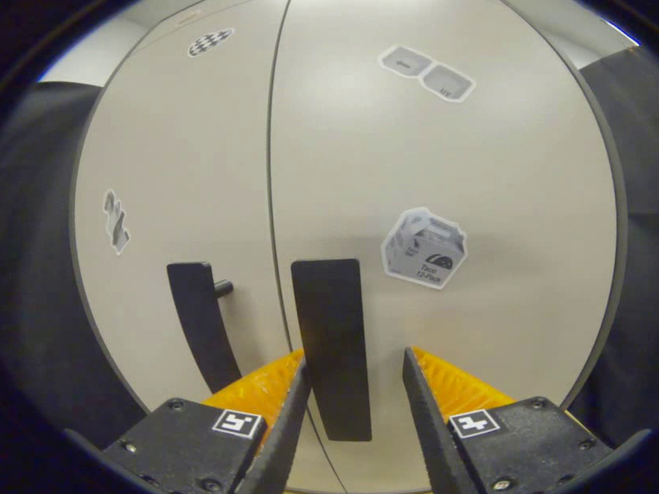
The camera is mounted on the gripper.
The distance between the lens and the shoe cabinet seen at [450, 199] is 0.130 metres.
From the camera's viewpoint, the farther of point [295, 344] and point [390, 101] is point [295, 344].
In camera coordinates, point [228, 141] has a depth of 0.148 metres.
